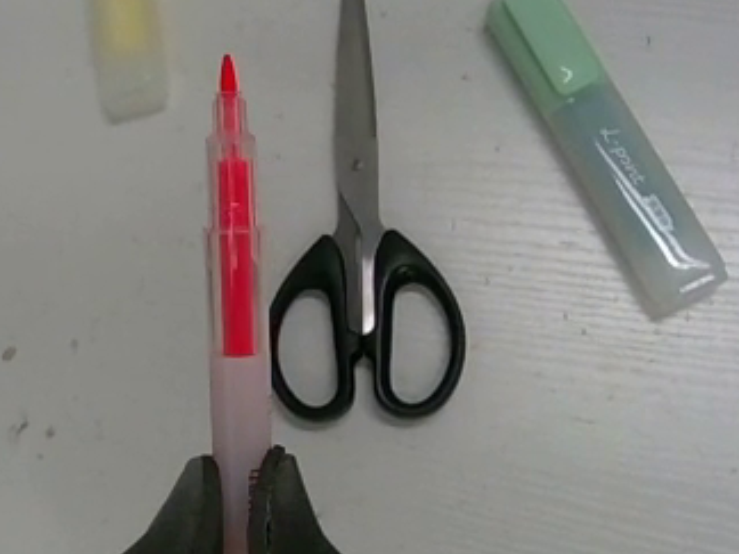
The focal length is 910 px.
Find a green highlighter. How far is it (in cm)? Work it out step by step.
Pixel: (607, 174)
Edges: (566, 166), (639, 125)
Span in pixels = sqrt((639 - 566)^2 + (166 - 125)^2) = 84 px
Physical span: about 2.5 cm
Distance from the camera = focal length * physical span / span in pixels = 910 * 2.5 / 84 = 27.1 cm
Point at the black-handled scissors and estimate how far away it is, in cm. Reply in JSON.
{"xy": [361, 297], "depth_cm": 29.0}
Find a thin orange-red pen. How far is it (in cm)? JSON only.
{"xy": [233, 263], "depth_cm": 14.6}
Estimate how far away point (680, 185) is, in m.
0.284
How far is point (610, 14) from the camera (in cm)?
29.8
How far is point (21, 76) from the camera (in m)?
0.336
